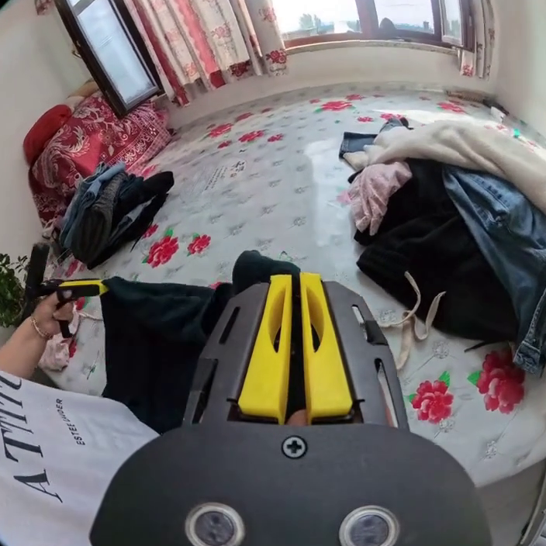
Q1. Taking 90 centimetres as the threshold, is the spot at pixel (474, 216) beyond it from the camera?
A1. No

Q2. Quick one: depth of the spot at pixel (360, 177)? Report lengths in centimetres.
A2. About 64.4 centimetres.

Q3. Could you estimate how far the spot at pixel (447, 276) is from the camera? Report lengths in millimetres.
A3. Maybe 414 millimetres.

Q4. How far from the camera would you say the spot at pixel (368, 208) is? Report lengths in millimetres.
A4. Somewhere near 580 millimetres.

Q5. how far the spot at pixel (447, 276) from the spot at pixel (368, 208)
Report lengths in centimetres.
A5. approx 29.1 centimetres

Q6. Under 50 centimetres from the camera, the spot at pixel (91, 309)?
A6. No

